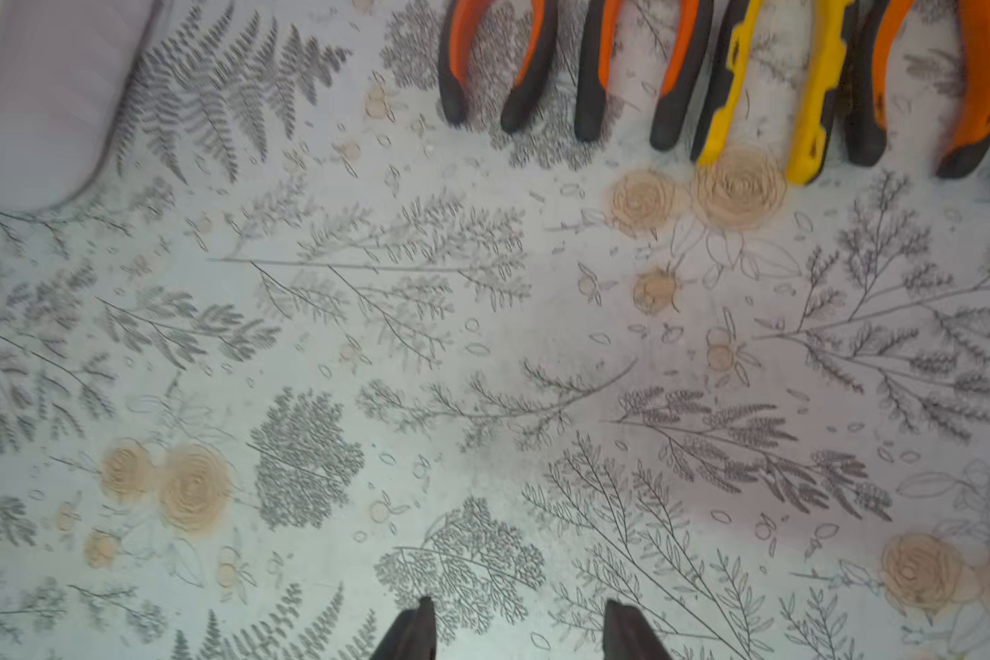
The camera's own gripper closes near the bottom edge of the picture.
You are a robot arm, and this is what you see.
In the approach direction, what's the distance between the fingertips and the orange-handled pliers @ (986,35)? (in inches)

6.0 in

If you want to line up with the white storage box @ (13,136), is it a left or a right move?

left

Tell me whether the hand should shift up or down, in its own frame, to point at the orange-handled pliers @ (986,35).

up

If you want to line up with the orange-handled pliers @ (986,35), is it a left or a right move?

right

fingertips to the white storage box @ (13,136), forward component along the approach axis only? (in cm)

17.0 cm

